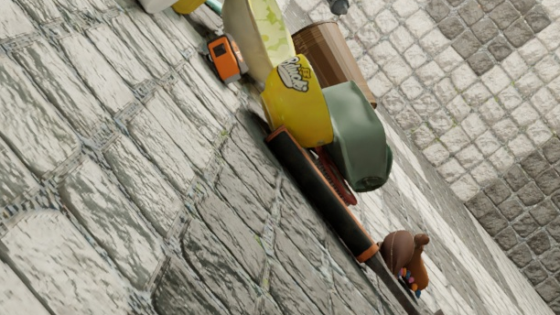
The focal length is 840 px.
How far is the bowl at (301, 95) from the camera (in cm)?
105.2
